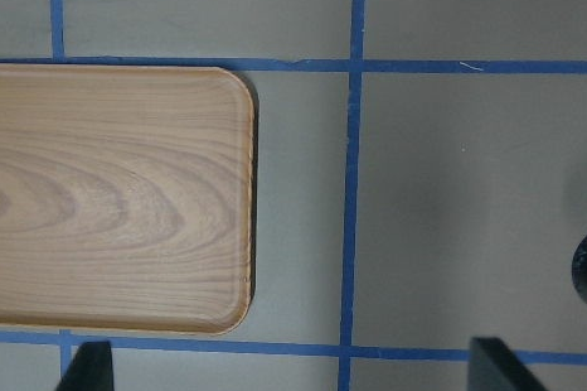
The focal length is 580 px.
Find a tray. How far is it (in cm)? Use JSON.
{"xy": [77, 196], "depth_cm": 49.6}
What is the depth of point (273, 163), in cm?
48.3
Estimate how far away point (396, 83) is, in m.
0.47
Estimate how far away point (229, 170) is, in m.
0.48
